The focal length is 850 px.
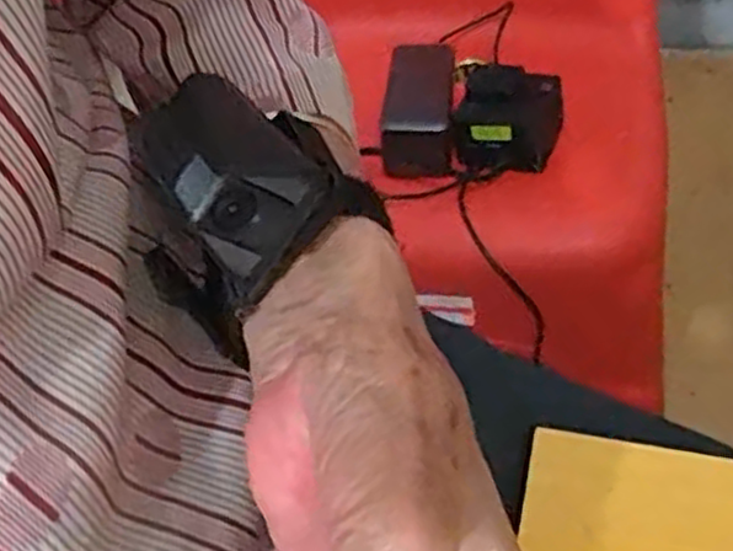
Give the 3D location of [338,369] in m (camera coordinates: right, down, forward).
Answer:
(-0.006, 0.022, 0.213)

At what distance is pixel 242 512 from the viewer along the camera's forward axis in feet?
0.901

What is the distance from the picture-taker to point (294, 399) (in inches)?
8.61

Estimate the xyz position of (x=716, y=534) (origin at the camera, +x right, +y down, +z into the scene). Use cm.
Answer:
(11.4, 8.3, 27.9)

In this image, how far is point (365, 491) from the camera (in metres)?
0.187

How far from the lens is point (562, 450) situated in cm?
30.3

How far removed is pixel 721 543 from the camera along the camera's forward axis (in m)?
0.277

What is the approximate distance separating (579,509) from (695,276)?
2.407 feet

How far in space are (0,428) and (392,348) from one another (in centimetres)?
9.6

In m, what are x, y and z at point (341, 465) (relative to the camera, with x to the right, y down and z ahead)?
(-0.005, 0.041, 0.194)

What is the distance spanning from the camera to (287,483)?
0.734 feet

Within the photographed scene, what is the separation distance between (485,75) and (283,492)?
51.1cm

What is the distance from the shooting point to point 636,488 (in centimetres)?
29.2

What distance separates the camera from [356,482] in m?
0.189

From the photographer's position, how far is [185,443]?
271 mm
